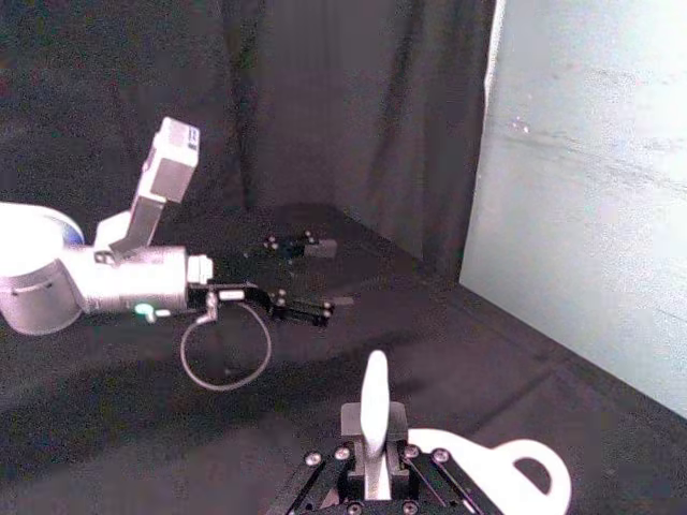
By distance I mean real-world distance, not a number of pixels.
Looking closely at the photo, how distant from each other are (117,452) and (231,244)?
1.412 ft

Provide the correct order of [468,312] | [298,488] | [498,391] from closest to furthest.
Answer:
1. [298,488]
2. [498,391]
3. [468,312]

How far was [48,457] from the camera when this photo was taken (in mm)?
354

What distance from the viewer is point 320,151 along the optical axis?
0.88 meters

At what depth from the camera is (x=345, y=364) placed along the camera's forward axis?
0.47m

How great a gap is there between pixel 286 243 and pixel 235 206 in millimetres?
458

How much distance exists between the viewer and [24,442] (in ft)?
1.20

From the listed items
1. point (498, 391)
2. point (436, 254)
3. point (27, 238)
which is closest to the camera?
point (27, 238)

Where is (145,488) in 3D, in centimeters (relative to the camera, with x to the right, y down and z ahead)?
(-15.7, 18.4, 33.3)

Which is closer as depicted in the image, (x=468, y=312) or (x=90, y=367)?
(x=90, y=367)

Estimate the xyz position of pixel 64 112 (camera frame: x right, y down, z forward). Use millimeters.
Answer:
(-444, -234, 669)

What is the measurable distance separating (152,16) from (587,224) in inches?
31.72

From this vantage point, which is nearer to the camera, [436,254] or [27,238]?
[27,238]

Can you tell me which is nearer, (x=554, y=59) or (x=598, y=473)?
(x=598, y=473)

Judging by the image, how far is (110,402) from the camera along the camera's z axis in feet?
1.34

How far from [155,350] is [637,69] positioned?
78.6cm

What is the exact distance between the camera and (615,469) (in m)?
0.36

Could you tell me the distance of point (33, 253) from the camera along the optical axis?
32.4 centimetres

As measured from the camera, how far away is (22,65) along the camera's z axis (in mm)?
620

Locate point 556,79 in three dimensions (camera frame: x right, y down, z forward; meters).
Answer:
(0.378, -0.316, 0.742)

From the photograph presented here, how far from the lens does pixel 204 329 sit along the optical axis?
1.696ft

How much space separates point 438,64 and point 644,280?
539mm

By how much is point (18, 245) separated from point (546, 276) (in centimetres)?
84.5
